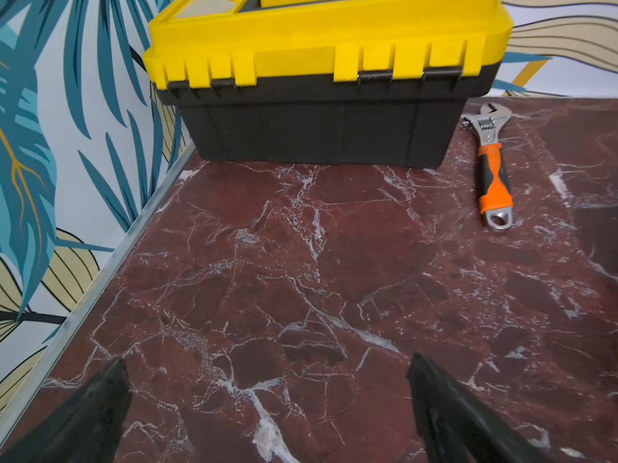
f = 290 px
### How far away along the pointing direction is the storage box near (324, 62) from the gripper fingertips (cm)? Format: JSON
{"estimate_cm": 23.7}

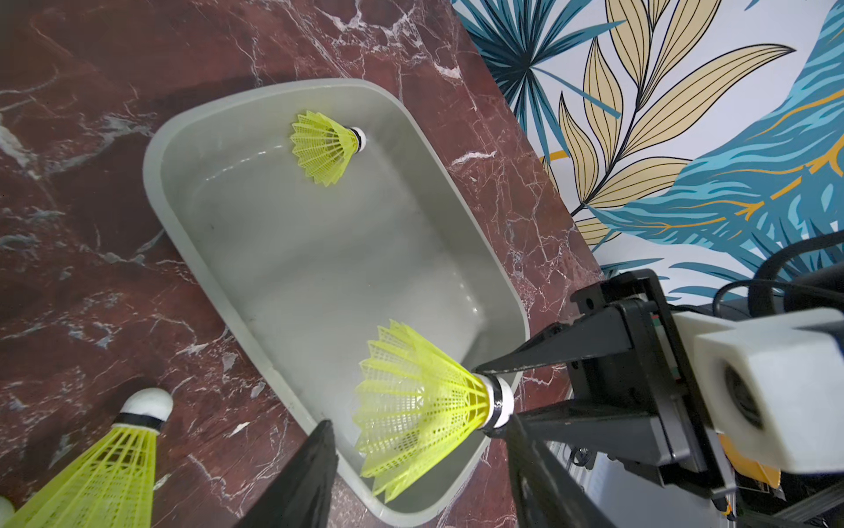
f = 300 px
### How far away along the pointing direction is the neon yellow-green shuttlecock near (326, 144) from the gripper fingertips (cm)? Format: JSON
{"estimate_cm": 26.5}

